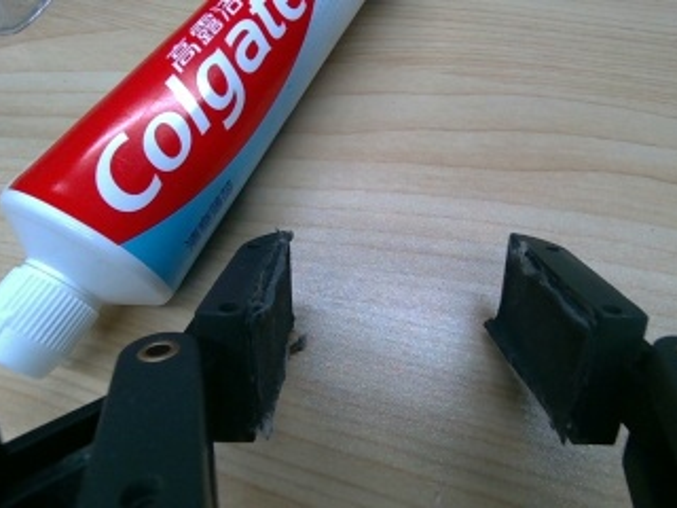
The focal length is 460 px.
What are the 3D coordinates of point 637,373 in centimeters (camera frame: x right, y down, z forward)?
(4.4, 1.8, 6.5)

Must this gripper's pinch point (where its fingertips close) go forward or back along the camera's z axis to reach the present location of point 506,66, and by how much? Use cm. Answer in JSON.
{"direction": "forward", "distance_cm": 3.9}

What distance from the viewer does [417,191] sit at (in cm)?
12.6

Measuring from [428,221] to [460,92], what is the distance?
0.051 metres

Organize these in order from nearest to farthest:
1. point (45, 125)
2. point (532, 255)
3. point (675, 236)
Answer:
point (532, 255) < point (675, 236) < point (45, 125)

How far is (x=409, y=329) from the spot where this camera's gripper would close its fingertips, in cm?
1.1

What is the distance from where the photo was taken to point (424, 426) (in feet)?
0.316

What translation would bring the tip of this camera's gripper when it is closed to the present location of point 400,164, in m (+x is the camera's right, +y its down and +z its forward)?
(0.004, -0.034, 0.019)

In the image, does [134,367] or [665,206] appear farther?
[665,206]

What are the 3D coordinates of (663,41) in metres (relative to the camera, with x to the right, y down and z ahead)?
(0.114, -0.074, 0.155)

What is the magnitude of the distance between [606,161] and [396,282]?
0.073 metres

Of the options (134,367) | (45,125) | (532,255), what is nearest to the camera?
(134,367)

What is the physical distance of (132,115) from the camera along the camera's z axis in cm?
9.1

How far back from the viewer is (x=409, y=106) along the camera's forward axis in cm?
14.3

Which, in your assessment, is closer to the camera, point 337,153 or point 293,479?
point 293,479

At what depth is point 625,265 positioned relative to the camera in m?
0.113

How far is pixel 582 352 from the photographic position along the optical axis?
0.067m

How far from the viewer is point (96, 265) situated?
0.287 ft

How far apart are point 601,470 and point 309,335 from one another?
67 mm

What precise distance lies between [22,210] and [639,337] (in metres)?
0.104

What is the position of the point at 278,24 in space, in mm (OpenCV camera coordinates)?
(-14, -54, 108)

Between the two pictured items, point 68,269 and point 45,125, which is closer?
point 68,269

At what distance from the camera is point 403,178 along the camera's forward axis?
129mm

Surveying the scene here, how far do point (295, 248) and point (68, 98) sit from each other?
3.75 inches

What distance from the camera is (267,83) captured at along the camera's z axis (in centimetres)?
10.7

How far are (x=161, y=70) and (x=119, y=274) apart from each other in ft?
0.139

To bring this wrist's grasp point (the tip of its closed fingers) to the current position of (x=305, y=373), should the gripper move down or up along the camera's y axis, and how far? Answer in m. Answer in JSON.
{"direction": "down", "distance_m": 0.018}
